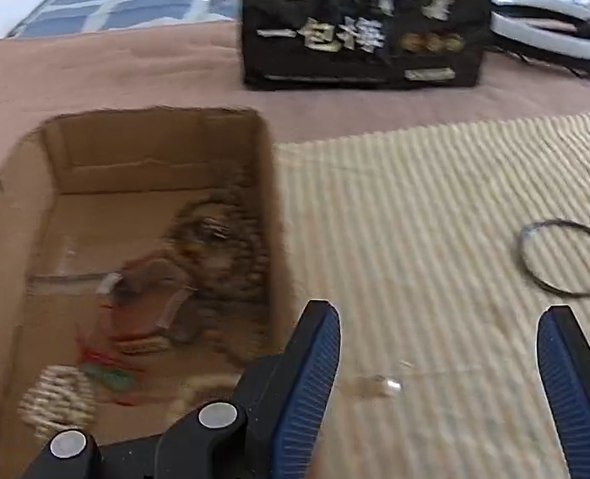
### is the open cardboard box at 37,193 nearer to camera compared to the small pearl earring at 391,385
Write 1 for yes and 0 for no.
0

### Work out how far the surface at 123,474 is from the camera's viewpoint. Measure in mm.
Somewhere near 79 millimeters.

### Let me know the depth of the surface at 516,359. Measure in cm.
Looks like 25.8 centimeters.

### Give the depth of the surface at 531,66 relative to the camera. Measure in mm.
About 514 millimeters.

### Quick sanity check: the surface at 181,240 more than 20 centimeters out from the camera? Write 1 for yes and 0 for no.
1

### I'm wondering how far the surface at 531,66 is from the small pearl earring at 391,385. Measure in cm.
That's roughly 43.2 centimeters.

